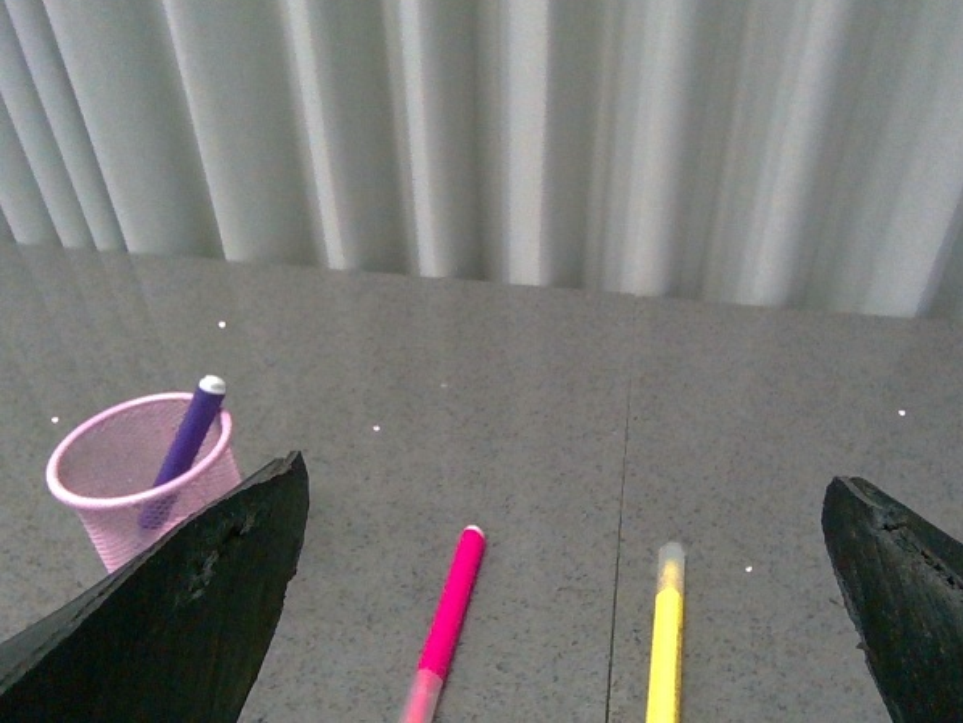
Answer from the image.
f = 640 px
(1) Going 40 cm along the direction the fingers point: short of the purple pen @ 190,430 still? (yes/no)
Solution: no
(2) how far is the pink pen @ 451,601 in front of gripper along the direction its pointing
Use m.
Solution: approx. 0.158 m
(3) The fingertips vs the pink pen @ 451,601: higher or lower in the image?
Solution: higher
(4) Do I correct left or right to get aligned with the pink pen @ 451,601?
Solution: left
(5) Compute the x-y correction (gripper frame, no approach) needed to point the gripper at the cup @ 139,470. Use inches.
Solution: left 9.1 in; down 7.2 in
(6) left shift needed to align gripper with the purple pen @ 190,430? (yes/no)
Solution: yes
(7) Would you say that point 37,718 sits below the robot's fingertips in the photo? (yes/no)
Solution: yes
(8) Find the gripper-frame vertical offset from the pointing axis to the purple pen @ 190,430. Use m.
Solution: down 0.142 m
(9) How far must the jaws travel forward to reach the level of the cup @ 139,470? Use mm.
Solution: approx. 212 mm
